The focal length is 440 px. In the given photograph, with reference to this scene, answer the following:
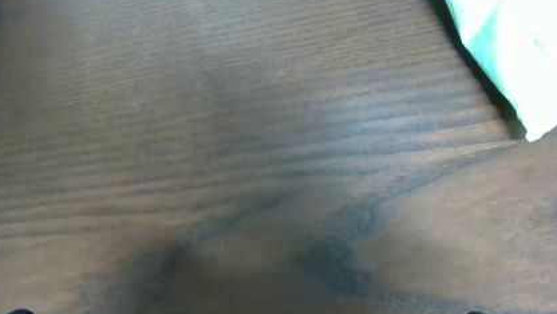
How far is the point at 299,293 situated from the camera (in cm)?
18.1

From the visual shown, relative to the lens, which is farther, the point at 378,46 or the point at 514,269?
the point at 378,46

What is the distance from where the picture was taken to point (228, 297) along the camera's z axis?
0.18 meters

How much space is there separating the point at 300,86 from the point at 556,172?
0.12 meters

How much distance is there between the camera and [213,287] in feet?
0.60

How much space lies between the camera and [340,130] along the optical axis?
0.21 metres

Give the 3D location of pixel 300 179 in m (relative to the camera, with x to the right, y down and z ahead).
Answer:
(0.010, 0.010, 0.203)

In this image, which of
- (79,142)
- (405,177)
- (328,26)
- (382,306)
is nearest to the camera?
(382,306)

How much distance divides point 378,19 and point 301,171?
3.80 inches

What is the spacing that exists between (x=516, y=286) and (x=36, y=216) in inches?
8.53

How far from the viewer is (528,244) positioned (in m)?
0.18

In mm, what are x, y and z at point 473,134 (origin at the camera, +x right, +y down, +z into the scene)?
(88, -10, 207)

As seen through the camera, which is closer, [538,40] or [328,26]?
[538,40]

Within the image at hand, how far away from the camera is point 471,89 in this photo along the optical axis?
0.714 feet

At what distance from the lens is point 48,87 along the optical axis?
23.8cm

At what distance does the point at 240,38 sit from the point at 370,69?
0.236ft

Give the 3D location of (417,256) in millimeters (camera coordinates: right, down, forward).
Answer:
(57, 42, 185)

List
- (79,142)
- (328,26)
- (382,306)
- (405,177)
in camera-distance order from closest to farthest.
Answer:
(382,306)
(405,177)
(79,142)
(328,26)

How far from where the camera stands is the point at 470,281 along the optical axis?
0.18 metres

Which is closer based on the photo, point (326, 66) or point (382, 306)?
point (382, 306)

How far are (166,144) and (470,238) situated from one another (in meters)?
0.15

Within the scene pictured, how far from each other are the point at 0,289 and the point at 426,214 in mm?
197

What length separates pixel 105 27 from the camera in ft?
0.83
